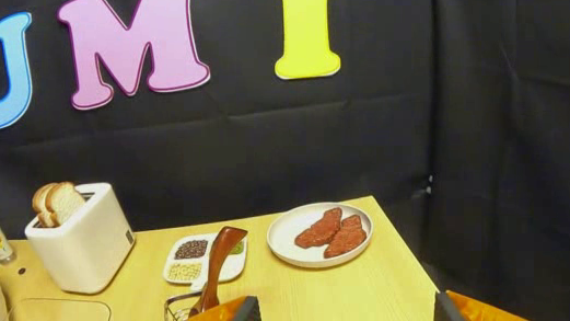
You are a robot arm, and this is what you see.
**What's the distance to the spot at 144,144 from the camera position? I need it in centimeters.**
Around 81.7 cm.

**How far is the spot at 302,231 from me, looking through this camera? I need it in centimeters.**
Around 68.4 cm.

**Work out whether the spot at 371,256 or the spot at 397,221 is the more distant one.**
The spot at 397,221.

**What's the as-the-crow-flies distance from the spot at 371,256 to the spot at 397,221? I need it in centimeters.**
Around 51.1 cm.

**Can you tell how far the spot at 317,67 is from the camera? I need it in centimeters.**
Around 82.9 cm.

